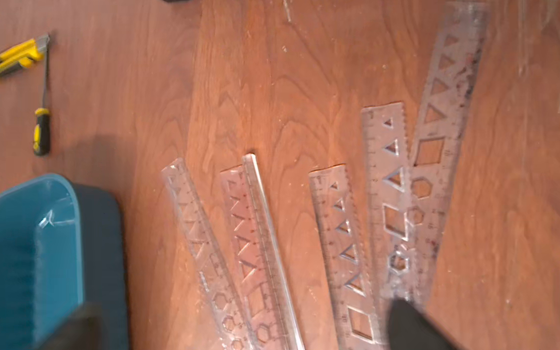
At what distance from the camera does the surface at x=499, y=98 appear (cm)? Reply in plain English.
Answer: The surface at x=499, y=98 is at a depth of 24.2 centimeters.
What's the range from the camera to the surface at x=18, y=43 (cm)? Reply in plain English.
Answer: From where the picture was taken, the surface at x=18, y=43 is about 47.5 centimeters away.
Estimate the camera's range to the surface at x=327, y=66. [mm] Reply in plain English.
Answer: Seen from the camera, the surface at x=327, y=66 lies at a depth of 287 millimeters.
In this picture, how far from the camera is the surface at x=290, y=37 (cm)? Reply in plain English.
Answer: Relative to the camera, the surface at x=290, y=37 sits at a depth of 30.1 centimeters.
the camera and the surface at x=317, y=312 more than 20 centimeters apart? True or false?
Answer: True
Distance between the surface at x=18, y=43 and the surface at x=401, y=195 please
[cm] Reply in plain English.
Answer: The 3D distance between the surface at x=18, y=43 and the surface at x=401, y=195 comes to 57.9 centimeters.
